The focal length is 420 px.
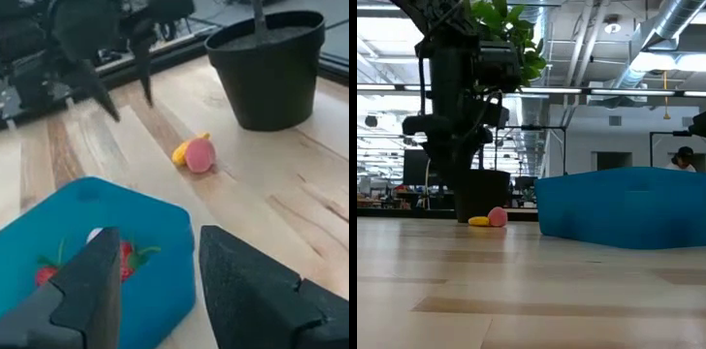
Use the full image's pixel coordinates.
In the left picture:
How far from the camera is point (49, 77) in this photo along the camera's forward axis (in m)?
0.401

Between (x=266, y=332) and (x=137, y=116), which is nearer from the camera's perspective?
(x=266, y=332)

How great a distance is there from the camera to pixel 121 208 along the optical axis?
1.039 ft

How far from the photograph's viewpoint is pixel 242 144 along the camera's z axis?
0.460 m

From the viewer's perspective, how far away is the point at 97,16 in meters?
0.332

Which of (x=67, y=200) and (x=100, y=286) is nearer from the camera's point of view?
(x=100, y=286)

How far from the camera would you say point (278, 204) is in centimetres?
36.2

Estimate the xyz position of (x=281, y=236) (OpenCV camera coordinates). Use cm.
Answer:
(7.9, 4.7, 32.9)

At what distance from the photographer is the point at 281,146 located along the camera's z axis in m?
0.439

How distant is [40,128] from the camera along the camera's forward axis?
657mm

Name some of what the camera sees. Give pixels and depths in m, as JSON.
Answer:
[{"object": "black plant pot", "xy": [270, 68], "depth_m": 0.420}]

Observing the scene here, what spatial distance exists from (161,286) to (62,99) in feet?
1.768

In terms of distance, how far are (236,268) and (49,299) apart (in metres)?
0.035

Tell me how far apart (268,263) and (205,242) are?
20 mm

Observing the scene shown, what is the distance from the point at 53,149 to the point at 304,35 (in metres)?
0.345

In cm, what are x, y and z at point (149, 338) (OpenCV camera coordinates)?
(-1.6, 9.9, 25.4)

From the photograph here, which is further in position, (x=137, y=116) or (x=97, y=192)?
(x=137, y=116)

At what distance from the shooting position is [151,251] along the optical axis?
0.307m
